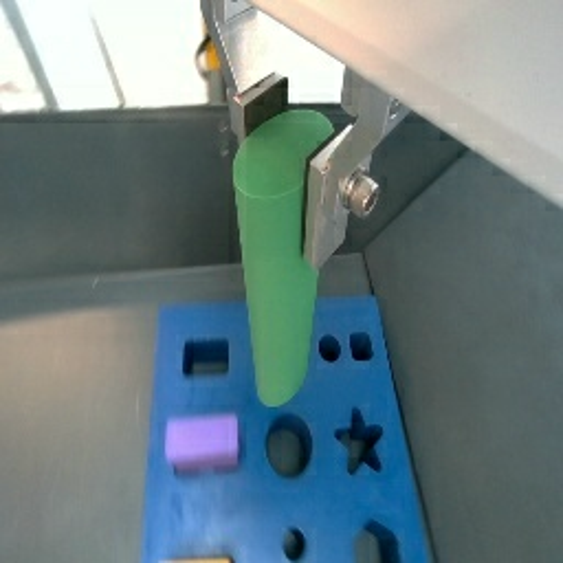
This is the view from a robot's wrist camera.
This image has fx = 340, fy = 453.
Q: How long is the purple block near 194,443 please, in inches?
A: 2.1in
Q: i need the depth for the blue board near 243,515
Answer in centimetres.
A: 28.1cm
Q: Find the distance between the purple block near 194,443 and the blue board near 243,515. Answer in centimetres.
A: 7.1cm
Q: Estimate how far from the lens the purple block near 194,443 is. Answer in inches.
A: 9.9in
